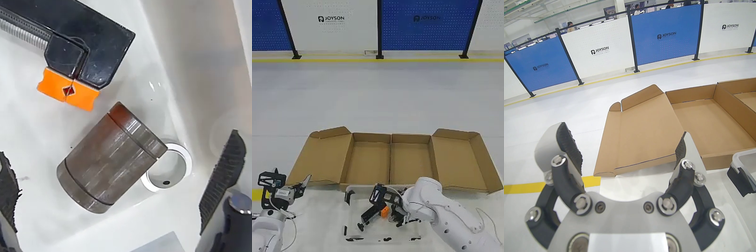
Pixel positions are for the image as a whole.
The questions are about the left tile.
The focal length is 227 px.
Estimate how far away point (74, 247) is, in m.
0.228
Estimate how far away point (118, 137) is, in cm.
15.0
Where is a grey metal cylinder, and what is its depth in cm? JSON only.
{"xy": [109, 164], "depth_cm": 15.3}
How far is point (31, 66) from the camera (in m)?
0.168
